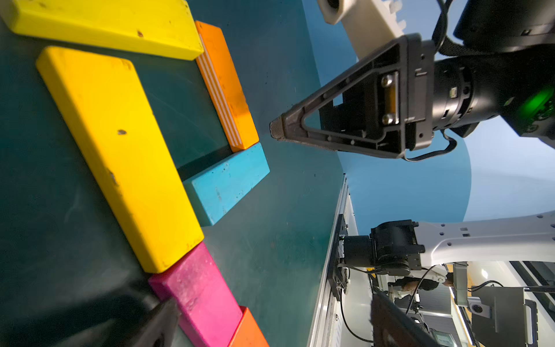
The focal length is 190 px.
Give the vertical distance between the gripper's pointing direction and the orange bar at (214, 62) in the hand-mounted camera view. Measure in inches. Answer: Up 3.9 inches.
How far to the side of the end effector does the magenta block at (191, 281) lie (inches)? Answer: Left 1.7 inches.
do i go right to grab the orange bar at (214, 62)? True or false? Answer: False.
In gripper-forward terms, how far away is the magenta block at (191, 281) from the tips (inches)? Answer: 0.3 inches.
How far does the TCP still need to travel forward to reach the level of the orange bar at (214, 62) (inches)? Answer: 3.8 inches.
